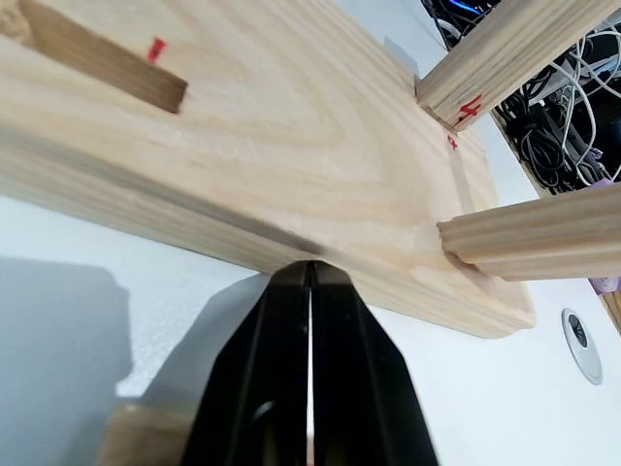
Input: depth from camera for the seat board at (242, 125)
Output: The depth is 8.9 cm.
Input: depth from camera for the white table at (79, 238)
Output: The depth is 7.4 cm.
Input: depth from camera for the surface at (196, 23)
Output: The depth is 9.4 cm.
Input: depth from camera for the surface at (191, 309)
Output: The depth is 8.4 cm.
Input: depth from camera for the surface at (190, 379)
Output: The depth is 7.8 cm.
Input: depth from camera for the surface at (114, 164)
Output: The depth is 6.5 cm.
